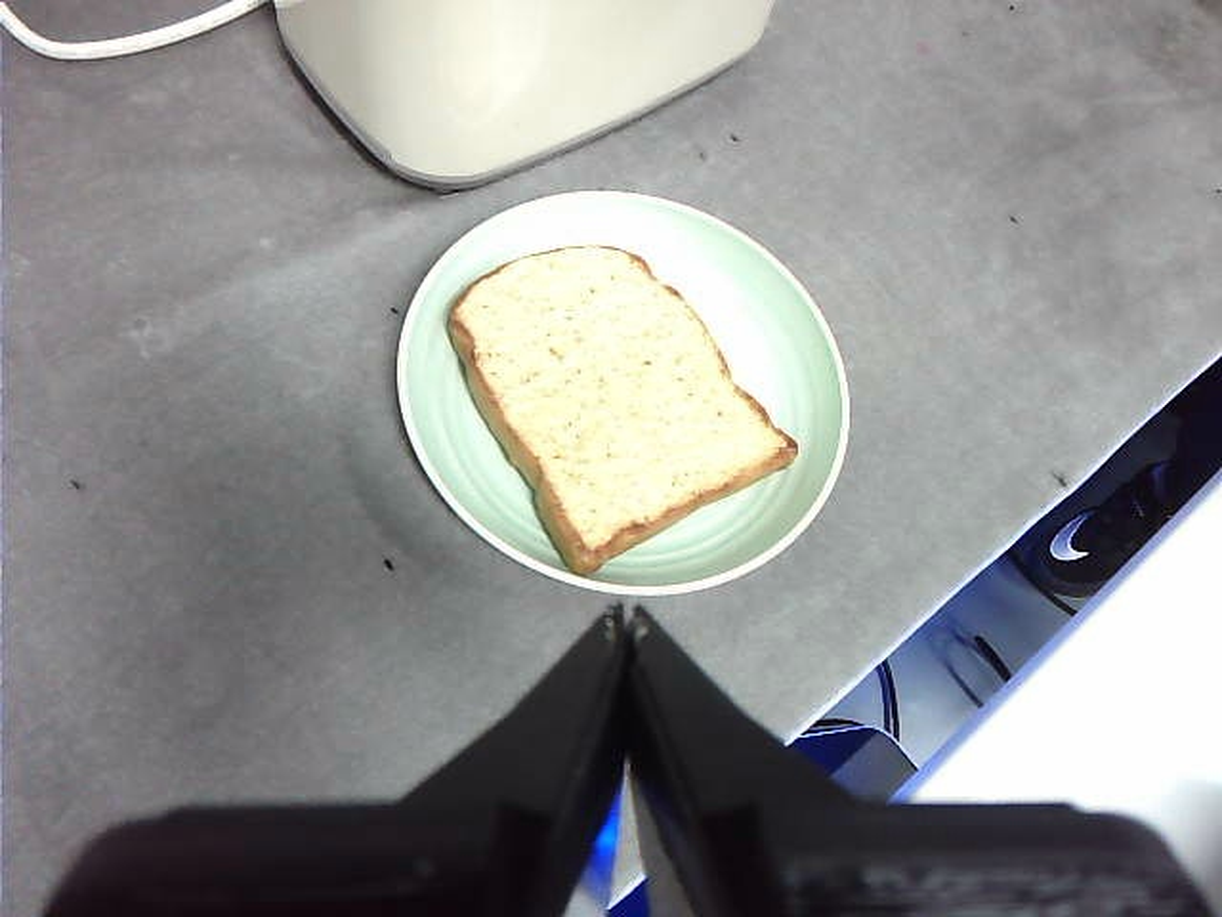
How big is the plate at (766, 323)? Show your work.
Physical size ~ 19.7 cm
Edge pixels: (417, 290), (827, 495)
Size in the image = sqrt((827 - 417)**2 + (495 - 290)**2) = 458 px
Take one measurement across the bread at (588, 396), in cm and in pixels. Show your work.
Physical size ~ 10.9 cm
Edge pixels: (502, 444), (706, 331)
Size in the image = sqrt((706 - 502)**2 + (444 - 331)**2) = 233 px
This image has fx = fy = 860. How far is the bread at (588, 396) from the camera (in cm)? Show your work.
Depth = focal length * physical size / size in the image = 860 * 10.9 / 233 = 40.2 cm
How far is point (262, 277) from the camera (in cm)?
39.5
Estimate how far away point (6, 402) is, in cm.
35.1
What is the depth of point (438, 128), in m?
0.384
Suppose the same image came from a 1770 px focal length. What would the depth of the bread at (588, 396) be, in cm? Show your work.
Depth = focal length * physical size / size in the image = 1770 * 10.9 / 233 = 82.8 cm
